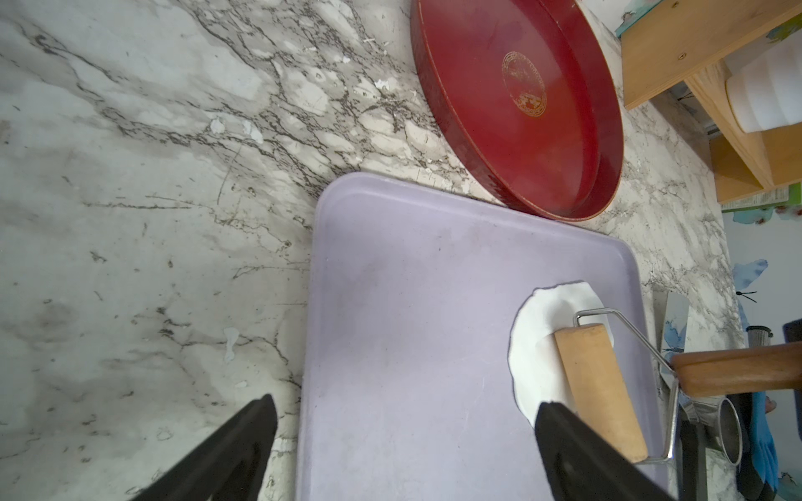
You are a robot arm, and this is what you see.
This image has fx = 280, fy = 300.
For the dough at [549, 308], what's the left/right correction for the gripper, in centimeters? For the dough at [549, 308]: 13.7 cm right.
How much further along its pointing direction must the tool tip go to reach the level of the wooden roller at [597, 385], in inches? The wooden roller at [597, 385]: 3.9 in.
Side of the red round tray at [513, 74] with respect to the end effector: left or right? Right.
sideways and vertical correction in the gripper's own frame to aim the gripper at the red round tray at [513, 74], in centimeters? It's 11.7 cm right and 11.5 cm up in the gripper's frame.
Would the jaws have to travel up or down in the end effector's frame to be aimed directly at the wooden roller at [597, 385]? To aim directly at the wooden roller at [597, 385], the end effector must shift, in its own frame, down.
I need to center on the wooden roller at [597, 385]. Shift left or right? I'm going with right.
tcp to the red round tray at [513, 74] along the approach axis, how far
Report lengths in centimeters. That'd be 28.8 cm.
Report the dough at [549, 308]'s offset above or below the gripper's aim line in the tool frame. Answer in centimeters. The up/down offset of the dough at [549, 308] from the tool axis, in the end effector's frame, is 7.4 cm down.
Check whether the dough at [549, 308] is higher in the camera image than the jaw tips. Yes.
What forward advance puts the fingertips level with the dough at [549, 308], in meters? Roughly 0.154 m ahead of the tips.
